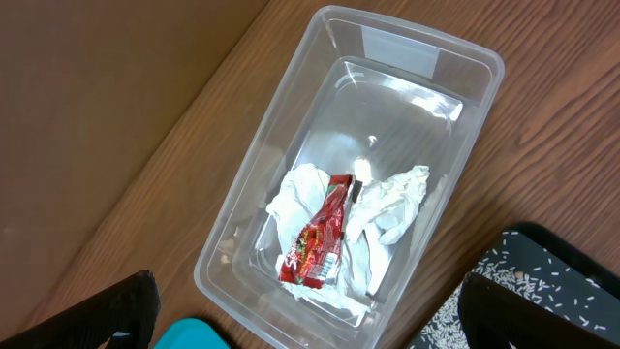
the point at (19, 165) camera depth - 33.9 centimetres
the point at (46, 62) depth estimate - 29.5 centimetres
range delta the point at (137, 265) minus the point at (364, 248) - 11.2 centimetres
